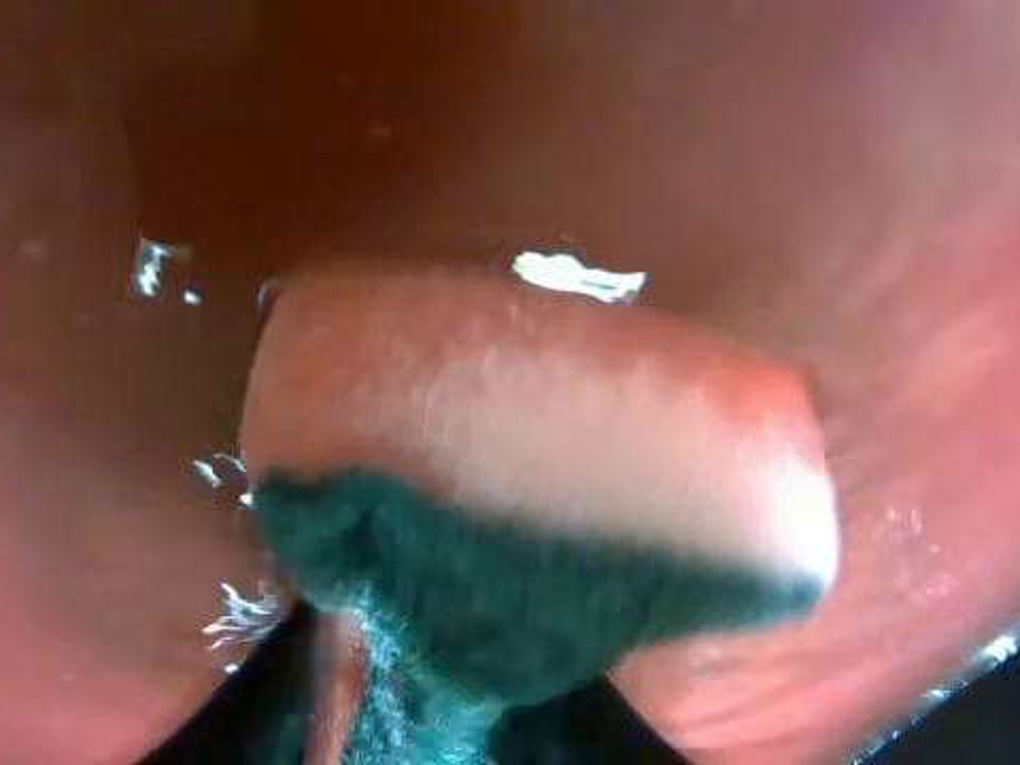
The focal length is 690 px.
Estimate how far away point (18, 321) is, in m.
0.07
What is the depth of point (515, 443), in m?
0.07
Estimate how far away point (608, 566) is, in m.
0.07
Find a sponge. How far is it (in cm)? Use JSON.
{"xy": [545, 489], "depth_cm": 6.8}
